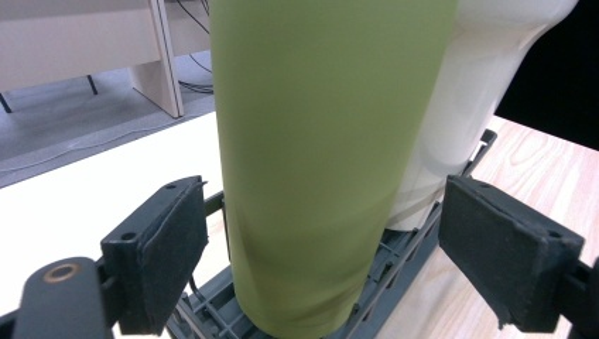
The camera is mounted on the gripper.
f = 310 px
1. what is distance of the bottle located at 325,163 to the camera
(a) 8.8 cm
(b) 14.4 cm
(a) 8.8 cm
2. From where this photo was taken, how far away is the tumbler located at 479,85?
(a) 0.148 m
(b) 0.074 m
(a) 0.148 m
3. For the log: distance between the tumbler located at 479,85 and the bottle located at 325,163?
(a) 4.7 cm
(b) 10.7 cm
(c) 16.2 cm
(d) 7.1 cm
(b) 10.7 cm
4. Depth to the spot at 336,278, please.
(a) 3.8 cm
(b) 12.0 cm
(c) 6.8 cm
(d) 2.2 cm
(b) 12.0 cm
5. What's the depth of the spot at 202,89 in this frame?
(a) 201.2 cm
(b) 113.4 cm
(a) 201.2 cm
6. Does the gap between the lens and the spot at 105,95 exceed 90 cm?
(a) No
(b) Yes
(b) Yes
